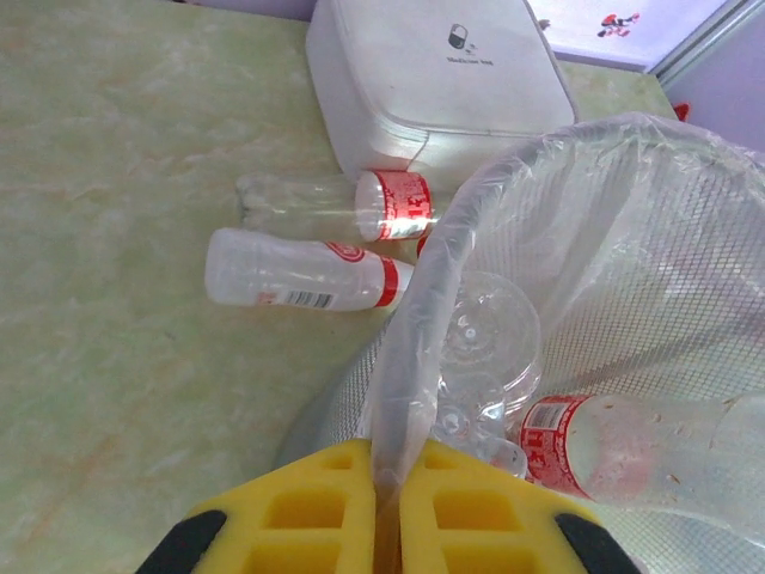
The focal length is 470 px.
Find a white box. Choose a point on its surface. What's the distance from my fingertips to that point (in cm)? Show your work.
Where the fingertips would meet: pixel (388, 433), depth ≈ 9.5 cm
White box: pixel (432, 86), depth ≈ 42.4 cm
Forward = object depth − fingertip depth = 42.4 − 9.5 = 32.9 cm
Right of the fingertips ≈ 4.4 cm
Down from the fingertips ≈ -21.1 cm
Total distance = √(forward² + right² + down²) = √(32.9² + 4.4² + (-21.1)²) = 39.3 cm
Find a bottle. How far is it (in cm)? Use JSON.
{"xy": [254, 268], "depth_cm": 32.7}
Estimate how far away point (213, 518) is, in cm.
6.2
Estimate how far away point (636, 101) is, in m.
0.737
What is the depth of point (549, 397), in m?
0.225
